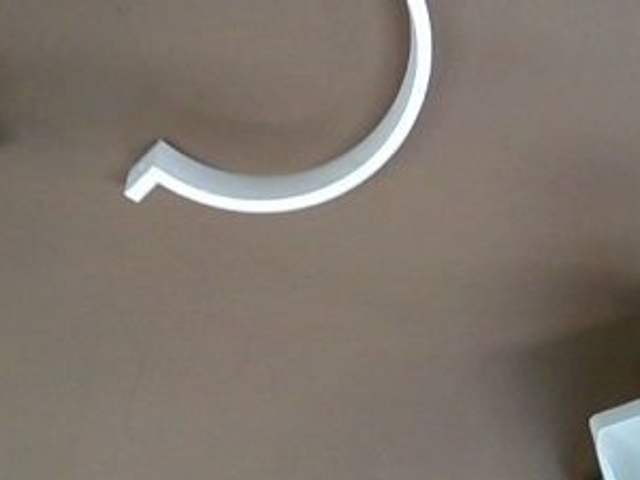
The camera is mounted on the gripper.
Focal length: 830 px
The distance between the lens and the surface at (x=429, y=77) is four hundred six millimetres.
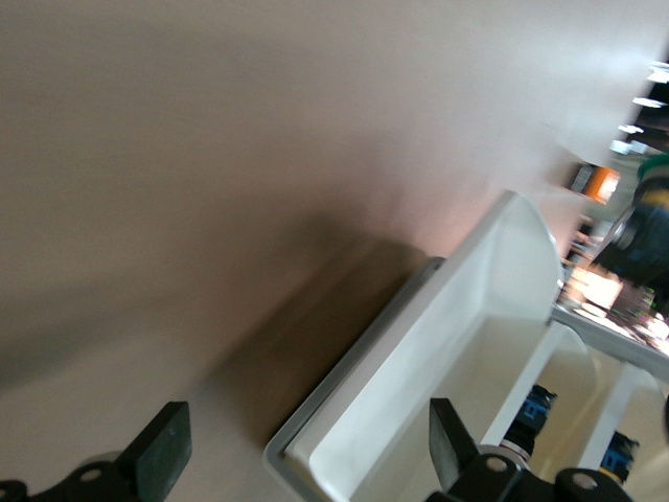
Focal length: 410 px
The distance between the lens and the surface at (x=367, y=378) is two hundred forty-seven millimetres.
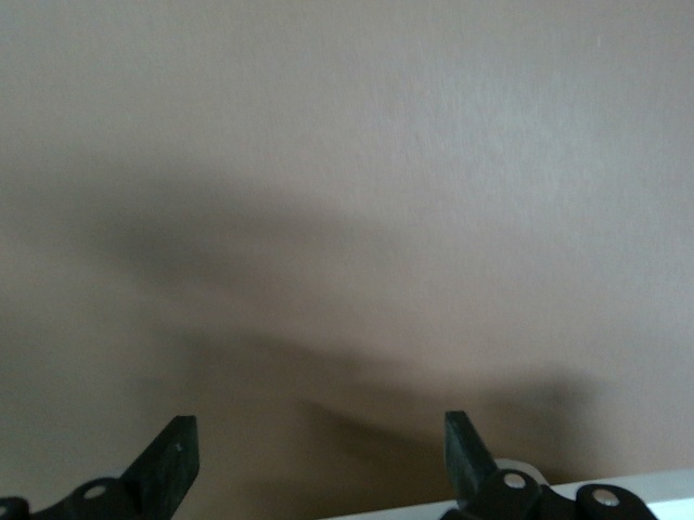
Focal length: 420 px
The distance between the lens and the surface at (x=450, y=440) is one hundred forty-one millimetres.
